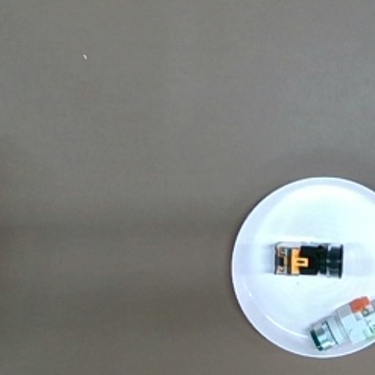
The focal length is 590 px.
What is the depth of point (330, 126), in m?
0.60
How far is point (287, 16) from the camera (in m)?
0.59
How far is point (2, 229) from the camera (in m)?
0.61
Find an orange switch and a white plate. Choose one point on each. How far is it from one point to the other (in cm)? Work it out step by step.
Orange switch: pixel (310, 260), depth ~ 57.0 cm
White plate: pixel (259, 240), depth ~ 60.4 cm
Difference in the image plane ~ 5.4 cm
Depth difference = 60.4 - 57.0 = 3.4 cm
Total distance = sqrt(difference in the image plane**2 + depth difference**2) = sqrt(5.4**2 + 3.4**2) = 6.4 cm
